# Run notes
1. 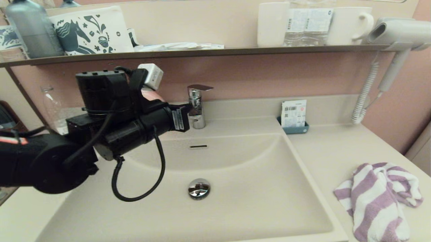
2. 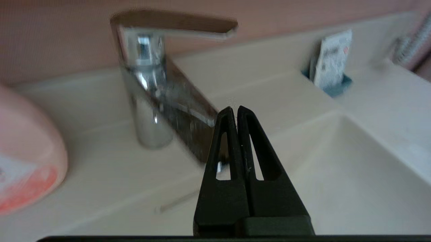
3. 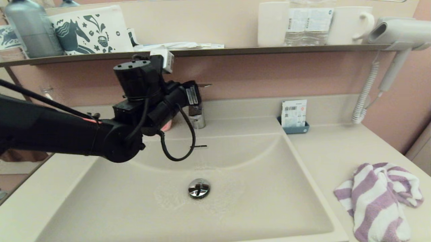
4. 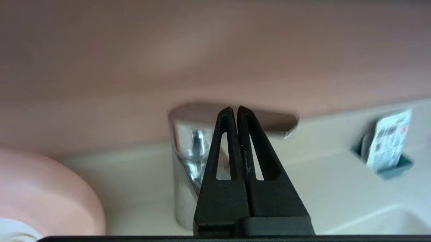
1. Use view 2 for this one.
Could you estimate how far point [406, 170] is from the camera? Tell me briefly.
Its depth is about 29.9 cm.
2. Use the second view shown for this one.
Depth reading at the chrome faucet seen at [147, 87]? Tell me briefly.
Estimated at 21.0 cm.
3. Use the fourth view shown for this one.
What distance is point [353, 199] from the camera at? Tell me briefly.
The depth is 30.3 cm.
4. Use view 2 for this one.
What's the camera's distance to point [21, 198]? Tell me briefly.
19.9 cm or so.
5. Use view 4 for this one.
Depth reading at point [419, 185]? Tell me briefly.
The camera is 39.5 cm from point [419, 185].
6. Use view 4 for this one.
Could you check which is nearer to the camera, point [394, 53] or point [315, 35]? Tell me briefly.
It looks like point [315, 35] is nearer.
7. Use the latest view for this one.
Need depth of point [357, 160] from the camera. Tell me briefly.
I'd say 36.5 cm.
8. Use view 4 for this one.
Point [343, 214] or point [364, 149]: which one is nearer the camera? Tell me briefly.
Point [343, 214] is closer to the camera.
